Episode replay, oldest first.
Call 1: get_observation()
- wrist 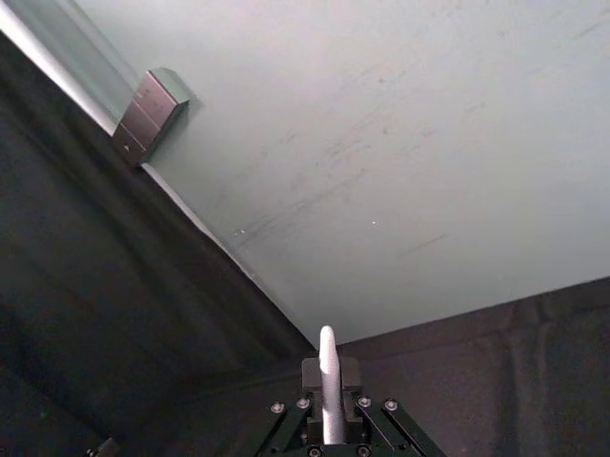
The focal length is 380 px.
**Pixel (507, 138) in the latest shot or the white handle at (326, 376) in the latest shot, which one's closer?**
the white handle at (326, 376) in the latest shot

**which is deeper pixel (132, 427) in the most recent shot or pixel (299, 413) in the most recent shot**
pixel (132, 427) in the most recent shot

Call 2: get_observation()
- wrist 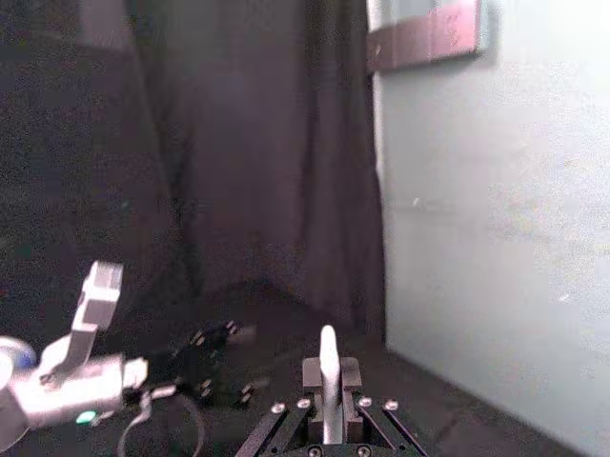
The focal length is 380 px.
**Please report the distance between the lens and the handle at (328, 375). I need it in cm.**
14.7 centimetres

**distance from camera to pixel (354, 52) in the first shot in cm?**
60.9 centimetres

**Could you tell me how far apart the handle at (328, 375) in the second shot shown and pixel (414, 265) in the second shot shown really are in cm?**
82.7 centimetres

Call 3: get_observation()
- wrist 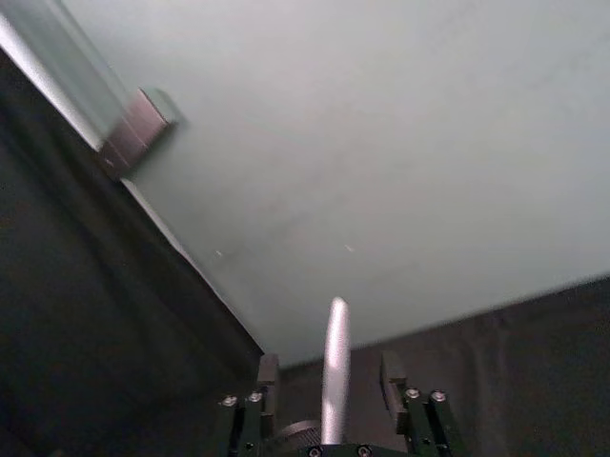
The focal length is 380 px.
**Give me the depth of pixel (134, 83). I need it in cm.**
83.0 centimetres

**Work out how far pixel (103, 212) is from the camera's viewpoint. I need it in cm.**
93.5 centimetres

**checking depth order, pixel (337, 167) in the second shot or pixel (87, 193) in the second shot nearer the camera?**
pixel (87, 193) in the second shot

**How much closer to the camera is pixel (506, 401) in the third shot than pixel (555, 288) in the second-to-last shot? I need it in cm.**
38.9 centimetres

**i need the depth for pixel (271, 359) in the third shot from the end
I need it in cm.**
104.5 centimetres

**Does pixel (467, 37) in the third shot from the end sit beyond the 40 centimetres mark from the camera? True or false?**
true

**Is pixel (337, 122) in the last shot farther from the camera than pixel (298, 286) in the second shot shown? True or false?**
false

